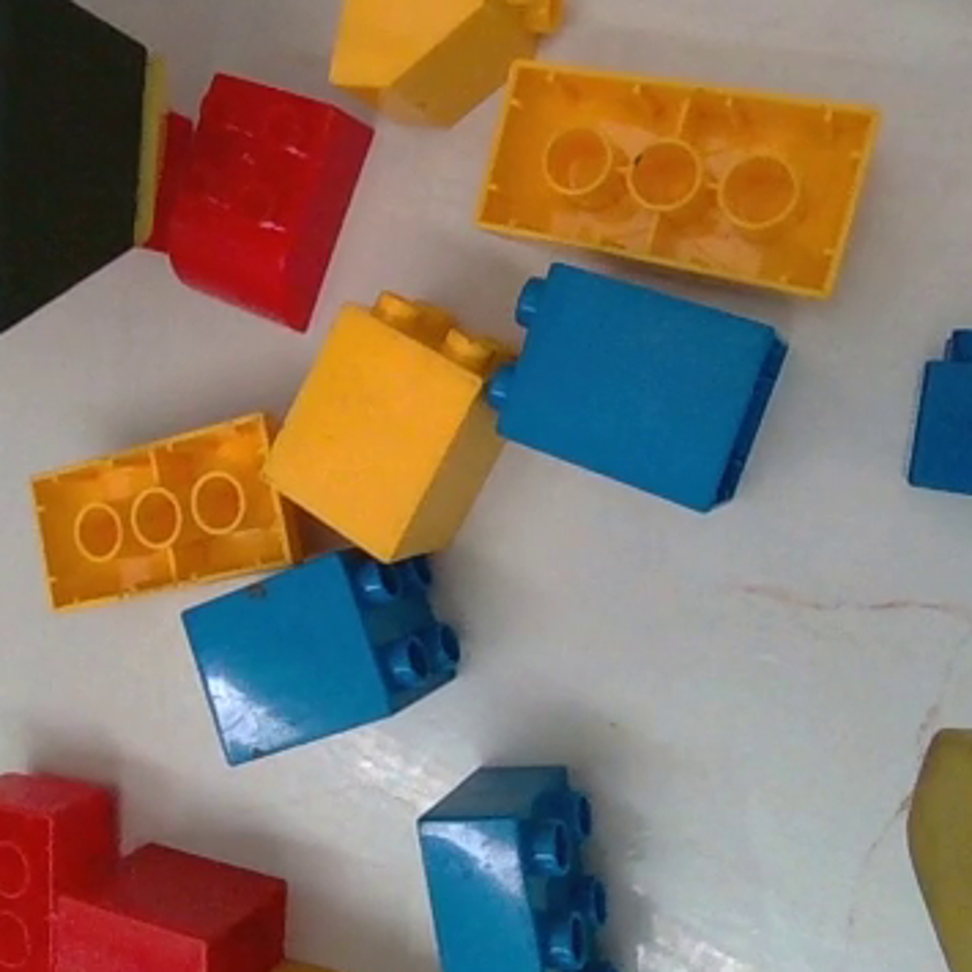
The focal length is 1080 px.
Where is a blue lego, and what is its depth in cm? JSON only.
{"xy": [327, 647], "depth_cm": 20.1}
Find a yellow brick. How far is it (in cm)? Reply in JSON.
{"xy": [387, 447], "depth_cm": 19.7}
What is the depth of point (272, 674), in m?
0.21
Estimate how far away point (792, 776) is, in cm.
19.4
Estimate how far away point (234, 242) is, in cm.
22.8
